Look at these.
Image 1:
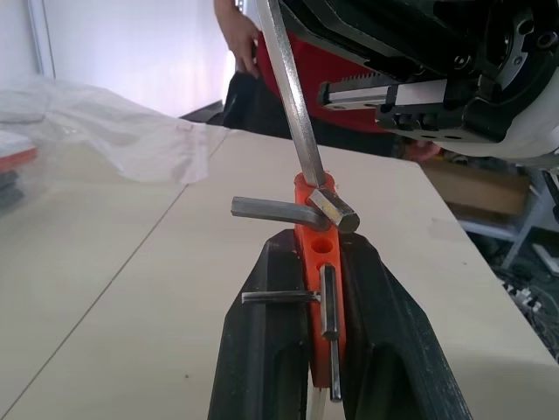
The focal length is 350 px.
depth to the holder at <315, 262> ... 7 centimeters
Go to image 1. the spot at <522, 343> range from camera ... 29 centimeters
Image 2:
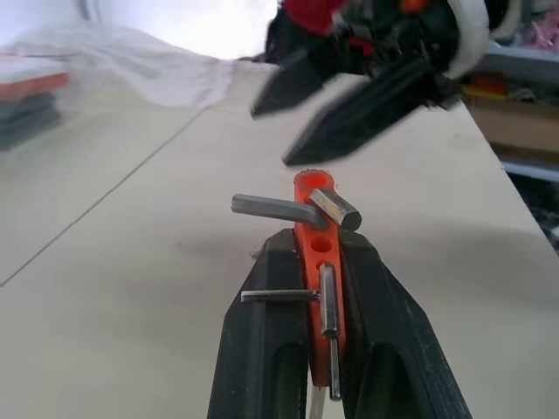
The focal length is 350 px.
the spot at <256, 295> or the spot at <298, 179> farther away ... The spot at <298, 179>
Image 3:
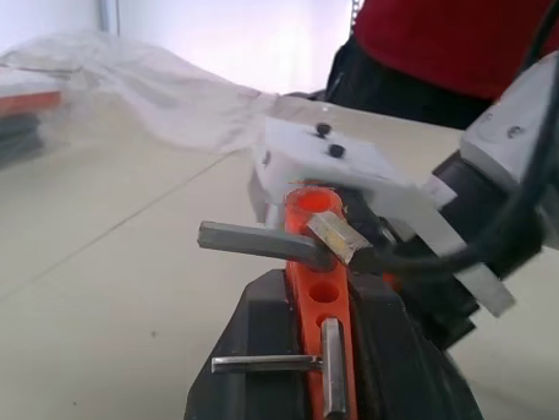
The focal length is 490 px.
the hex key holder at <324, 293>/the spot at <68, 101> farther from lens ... The spot at <68, 101>
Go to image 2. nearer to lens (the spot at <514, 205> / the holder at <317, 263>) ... The holder at <317, 263>
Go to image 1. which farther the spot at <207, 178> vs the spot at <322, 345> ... The spot at <207, 178>
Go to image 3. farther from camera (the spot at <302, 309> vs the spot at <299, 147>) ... The spot at <299, 147>
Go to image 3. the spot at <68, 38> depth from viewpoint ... 60 centimeters
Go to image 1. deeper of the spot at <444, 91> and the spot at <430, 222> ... The spot at <430, 222>
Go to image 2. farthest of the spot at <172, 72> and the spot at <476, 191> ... The spot at <172, 72>
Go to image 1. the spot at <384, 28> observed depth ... 9 centimeters
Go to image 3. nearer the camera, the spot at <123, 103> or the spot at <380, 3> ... The spot at <123, 103>
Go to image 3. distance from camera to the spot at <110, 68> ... 58 centimeters
